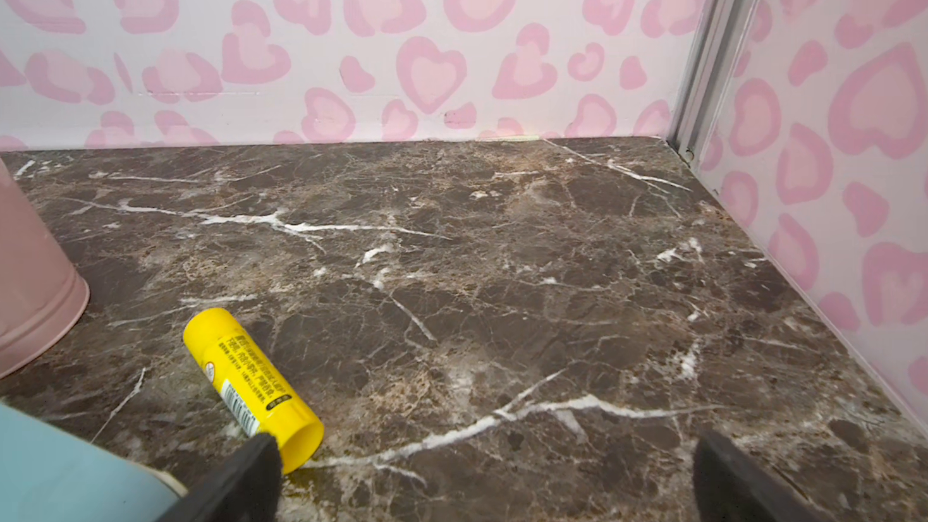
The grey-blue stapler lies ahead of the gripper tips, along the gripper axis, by 0.030m.
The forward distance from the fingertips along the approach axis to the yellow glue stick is 0.085m.
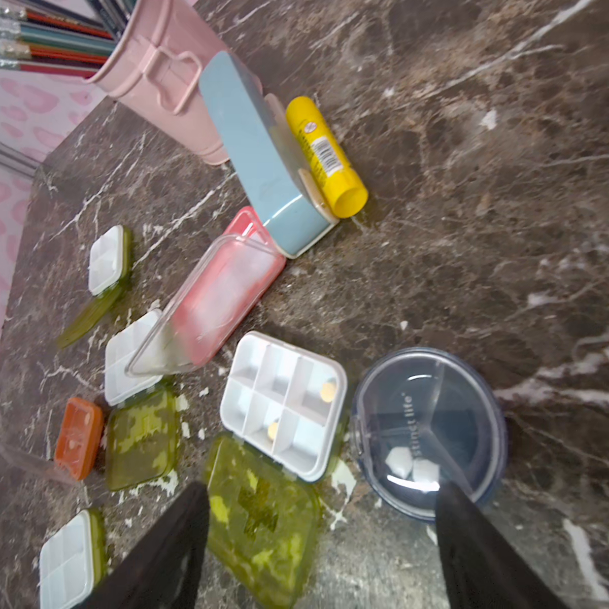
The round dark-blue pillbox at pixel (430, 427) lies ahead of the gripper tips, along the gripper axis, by 0.059m.
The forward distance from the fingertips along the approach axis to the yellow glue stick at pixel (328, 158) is 0.179m.
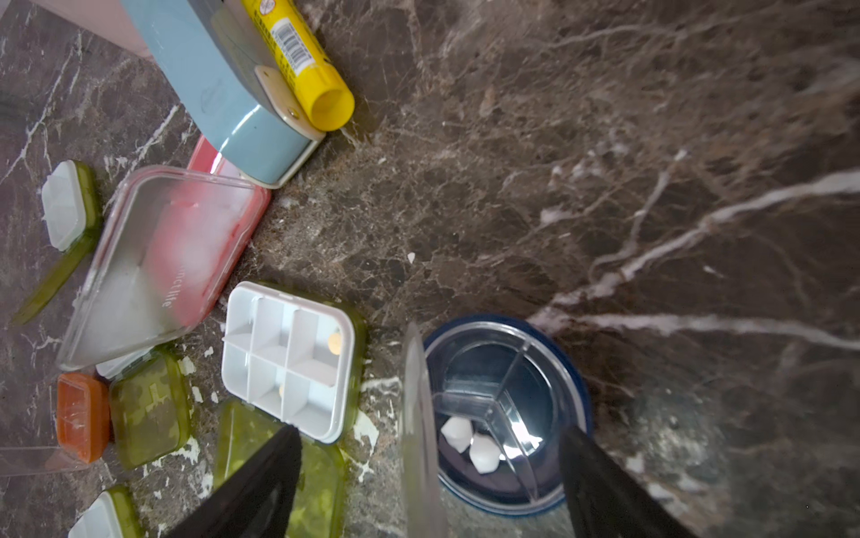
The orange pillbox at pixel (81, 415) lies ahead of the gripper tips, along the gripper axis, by 0.127m.
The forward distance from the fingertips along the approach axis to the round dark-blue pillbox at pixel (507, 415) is 0.023m.
